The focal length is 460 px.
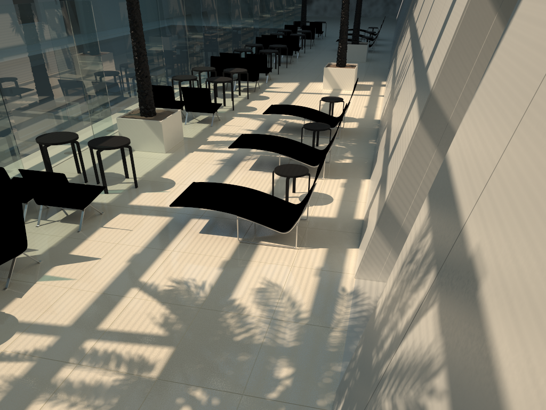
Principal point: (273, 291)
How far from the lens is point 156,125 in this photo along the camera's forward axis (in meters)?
9.33

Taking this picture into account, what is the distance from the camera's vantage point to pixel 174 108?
1139 cm

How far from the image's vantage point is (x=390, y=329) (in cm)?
278

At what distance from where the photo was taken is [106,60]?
1007cm

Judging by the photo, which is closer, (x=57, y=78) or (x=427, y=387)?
(x=427, y=387)

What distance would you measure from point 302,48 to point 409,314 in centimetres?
2369

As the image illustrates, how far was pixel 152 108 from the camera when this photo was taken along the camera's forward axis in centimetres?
965

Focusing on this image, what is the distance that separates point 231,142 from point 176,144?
1.20 meters

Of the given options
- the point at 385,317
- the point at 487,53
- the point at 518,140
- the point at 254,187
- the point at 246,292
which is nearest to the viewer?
the point at 518,140

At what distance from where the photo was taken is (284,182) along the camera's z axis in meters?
8.35

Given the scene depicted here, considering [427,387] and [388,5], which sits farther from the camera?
[388,5]

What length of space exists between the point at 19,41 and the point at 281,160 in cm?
489

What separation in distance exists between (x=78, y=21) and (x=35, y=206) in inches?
156

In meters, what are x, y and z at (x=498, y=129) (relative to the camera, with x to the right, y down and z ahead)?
(0.96, -0.68, 1.97)

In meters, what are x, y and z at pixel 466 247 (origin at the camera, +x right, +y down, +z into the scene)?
(0.79, -0.18, 1.88)

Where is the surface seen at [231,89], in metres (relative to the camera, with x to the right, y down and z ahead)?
(-1.34, -6.45, 14.89)

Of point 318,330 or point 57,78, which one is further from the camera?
point 57,78

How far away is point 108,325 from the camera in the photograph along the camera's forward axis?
195 inches

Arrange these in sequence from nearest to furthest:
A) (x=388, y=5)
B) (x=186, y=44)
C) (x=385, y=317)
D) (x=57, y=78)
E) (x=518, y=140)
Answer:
(x=518, y=140) → (x=385, y=317) → (x=57, y=78) → (x=186, y=44) → (x=388, y=5)

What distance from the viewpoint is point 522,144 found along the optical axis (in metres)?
1.65

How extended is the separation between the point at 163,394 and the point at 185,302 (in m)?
1.39

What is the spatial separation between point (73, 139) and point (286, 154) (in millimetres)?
3647

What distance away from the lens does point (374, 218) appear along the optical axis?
18.6ft
